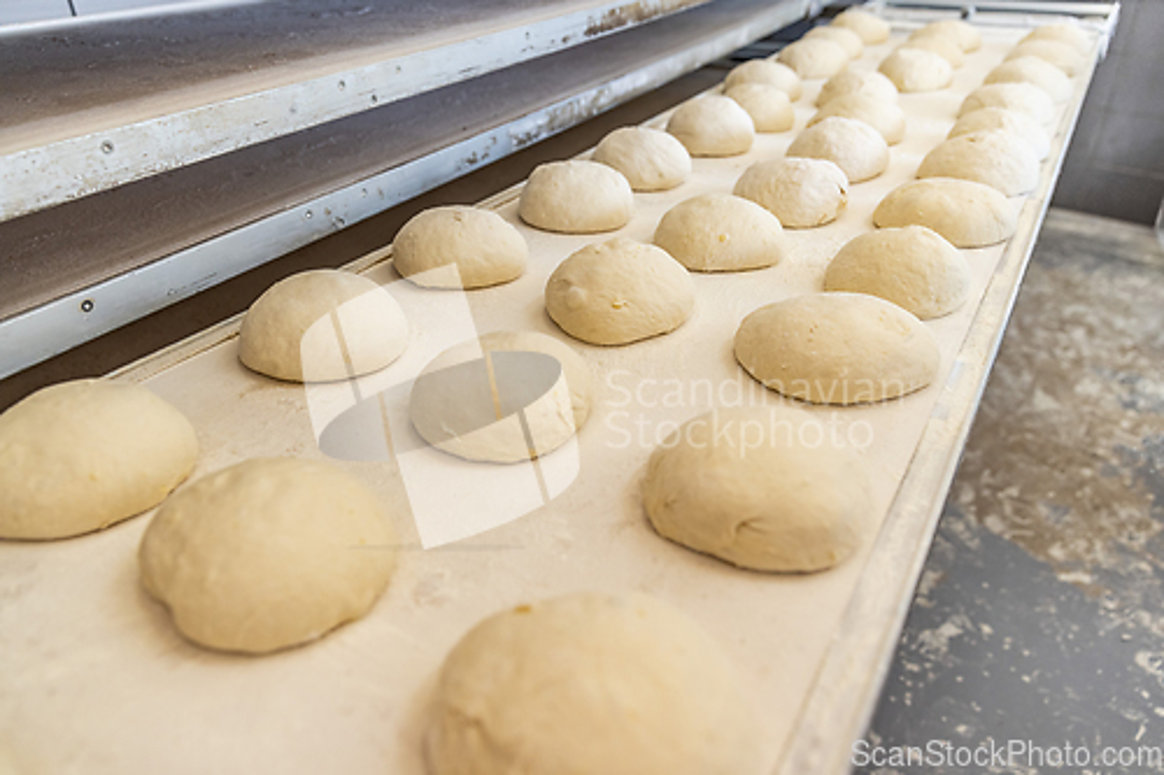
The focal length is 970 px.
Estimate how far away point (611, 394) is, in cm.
86.6
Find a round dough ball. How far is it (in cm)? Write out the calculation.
Pixel: (268, 555)
Endpoints: (143, 573), (392, 534)
Apparent span = √((392 − 143)² + (573 − 534)²) = 252 px
Actual span ≈ 16.2 cm
Distance = focal length × actual span ÷ apparent span = 970 × 16.2 ÷ 252 = 62.4 cm
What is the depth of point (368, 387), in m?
0.87
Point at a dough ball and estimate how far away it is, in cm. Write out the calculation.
Pixel: (592, 694)
Endpoints: (436, 692), (750, 701)
Apparent span = √((750 − 436)² + (701 − 692)²) = 314 px
Actual span ≈ 17.3 cm
Distance = focal length × actual span ÷ apparent span = 970 × 17.3 ÷ 314 = 53.4 cm
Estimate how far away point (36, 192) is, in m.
0.63
